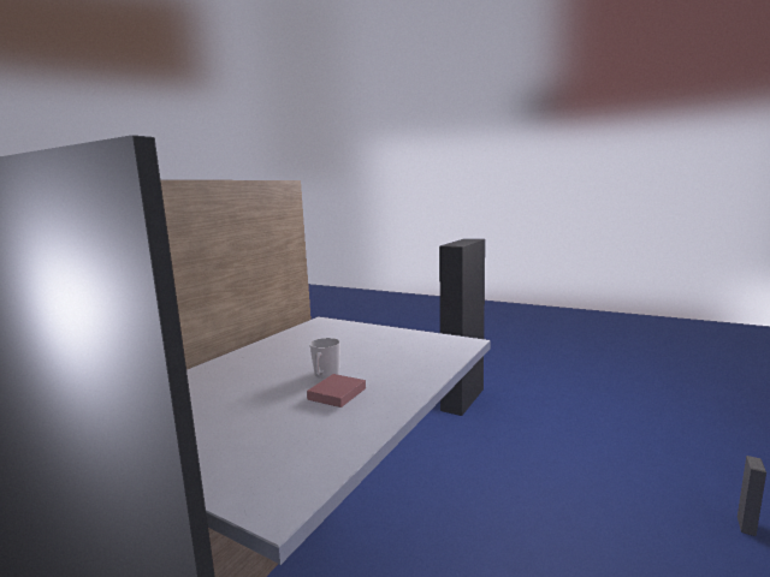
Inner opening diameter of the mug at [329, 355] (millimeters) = 74
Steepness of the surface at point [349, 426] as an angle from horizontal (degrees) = 0
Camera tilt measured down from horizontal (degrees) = 12
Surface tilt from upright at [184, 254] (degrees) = 0
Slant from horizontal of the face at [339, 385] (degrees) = 0
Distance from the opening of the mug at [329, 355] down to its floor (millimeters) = 78
